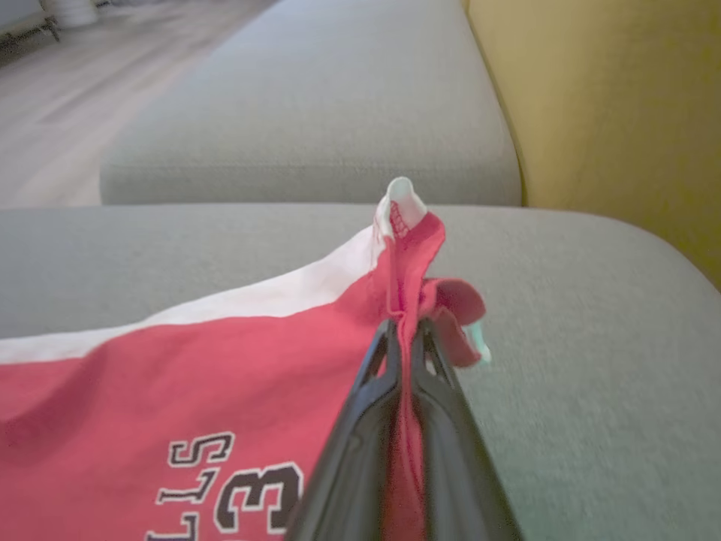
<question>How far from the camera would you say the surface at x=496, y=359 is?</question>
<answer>21.5cm</answer>
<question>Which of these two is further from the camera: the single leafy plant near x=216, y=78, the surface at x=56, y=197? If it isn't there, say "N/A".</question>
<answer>N/A</answer>
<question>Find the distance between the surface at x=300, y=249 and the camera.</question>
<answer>30.8cm</answer>
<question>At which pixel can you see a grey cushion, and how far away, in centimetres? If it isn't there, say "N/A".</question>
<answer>x=597, y=300, 25.0cm</answer>
